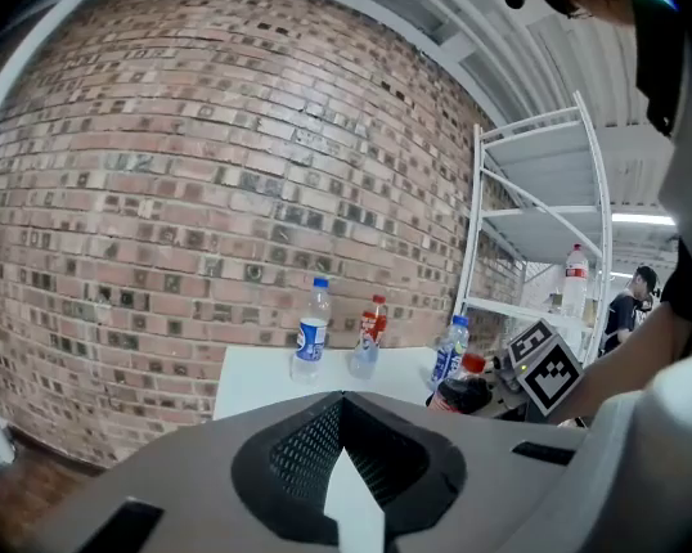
**Question:** Need to know the nearer one: the point at <200, 279> or the point at <450, 211>.
(A) the point at <200, 279>
(B) the point at <450, 211>
**Answer:** A

**Question:** What's the range from the camera to the point at <218, 206>?
(A) 44.7cm
(B) 9.3cm
(C) 20.4cm
**Answer:** A

**Question:** Please report the distance between the lens and the point at <236, 450>.
(A) 0.8cm
(B) 1.4cm
(C) 2.5cm
(D) 4.3cm
**Answer:** D

**Question:** Please report the distance between the lens and the point at <372, 163>.
(A) 362.9cm
(B) 113.7cm
(C) 63.7cm
(D) 203.1cm
**Answer:** C

**Question:** Give me the depth of the point at <513, 369>.
(A) 17.5cm
(B) 2.7cm
(C) 5.0cm
(D) 9.4cm
**Answer:** A

